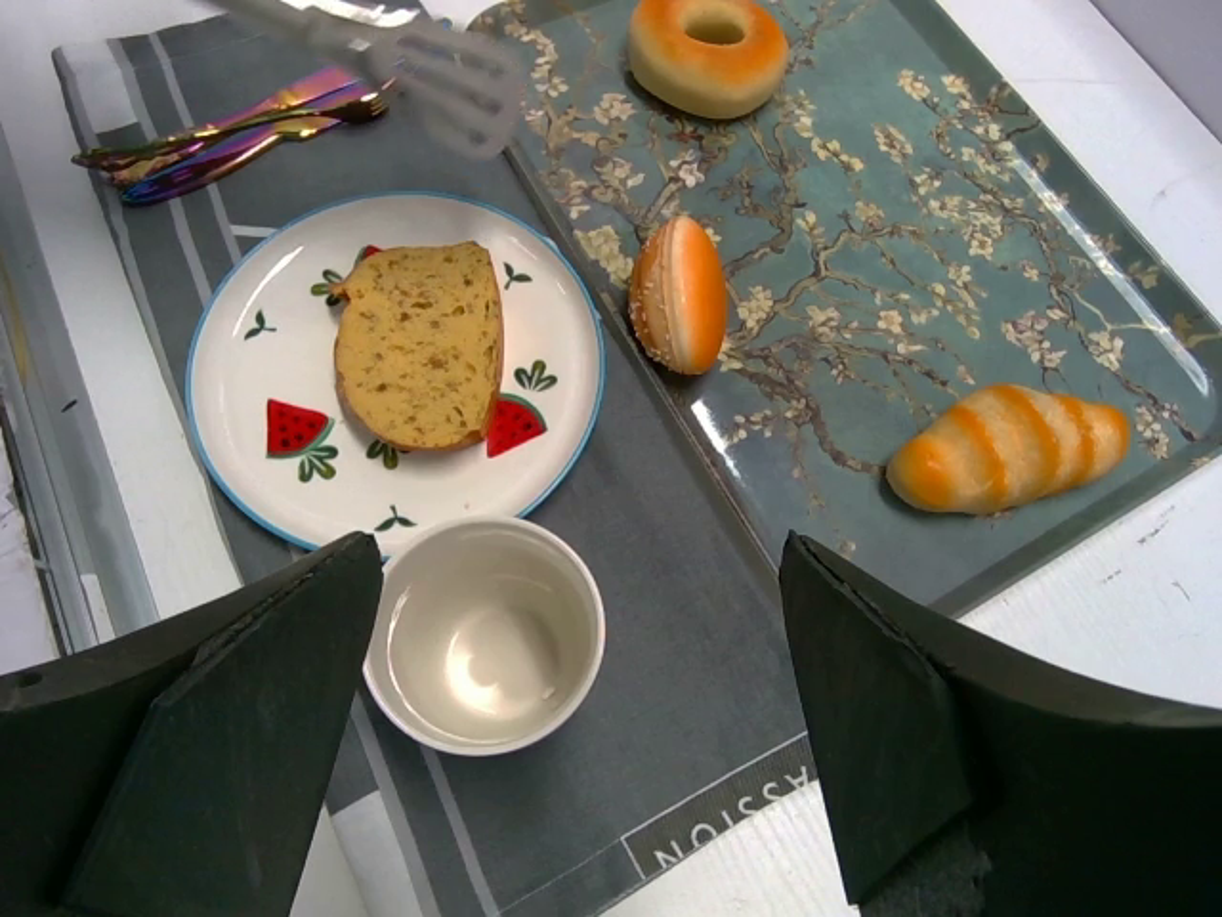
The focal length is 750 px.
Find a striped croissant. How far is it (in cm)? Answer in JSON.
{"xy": [1012, 447], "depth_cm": 36.2}
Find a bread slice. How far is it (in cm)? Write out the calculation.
Position in the image: (422, 333)
Edge pixels: (334, 353), (502, 343)
Size in pixels = √((502 − 334)² + (353 − 343)²) = 168 px
True size ≈ 8.1 cm
Depth = focal length × true size / size in pixels = 750 × 8.1 / 168 = 36.2 cm
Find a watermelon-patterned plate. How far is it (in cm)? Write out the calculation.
Position in the image: (298, 463)
Edge pixels: (193, 426), (594, 313)
Size in pixels = √((594 − 193)² + (426 − 313)²) = 417 px
True size ≈ 20.6 cm
Depth = focal length × true size / size in pixels = 750 × 20.6 / 417 = 37.1 cm
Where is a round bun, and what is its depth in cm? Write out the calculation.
Position in the image: (711, 58)
Edge pixels: (629, 60), (785, 60)
Size in pixels = 785 − 629 = 156 px
True size ≈ 9.3 cm
Depth = focal length × true size / size in pixels = 750 × 9.3 / 156 = 44.7 cm
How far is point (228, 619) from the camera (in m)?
0.095
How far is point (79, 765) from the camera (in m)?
0.062
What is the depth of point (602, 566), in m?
0.362
